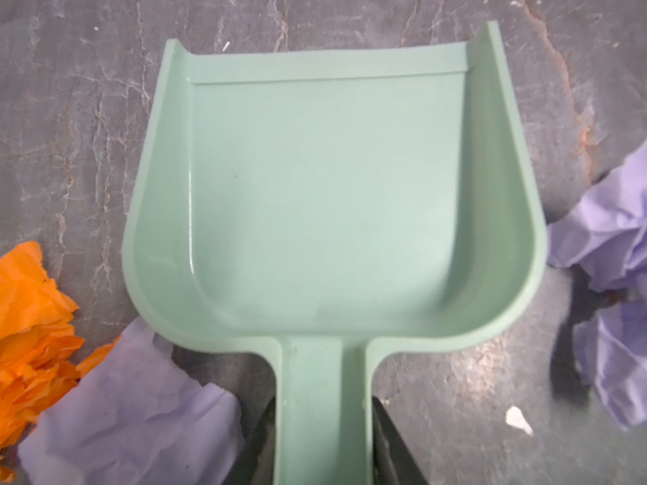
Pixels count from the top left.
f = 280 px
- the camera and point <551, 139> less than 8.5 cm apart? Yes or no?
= no
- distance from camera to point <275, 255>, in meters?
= 0.119
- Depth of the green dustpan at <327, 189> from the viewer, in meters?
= 0.122
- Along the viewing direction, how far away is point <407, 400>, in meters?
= 0.107
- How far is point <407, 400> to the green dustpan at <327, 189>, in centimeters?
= 8.6
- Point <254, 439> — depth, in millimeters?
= 71
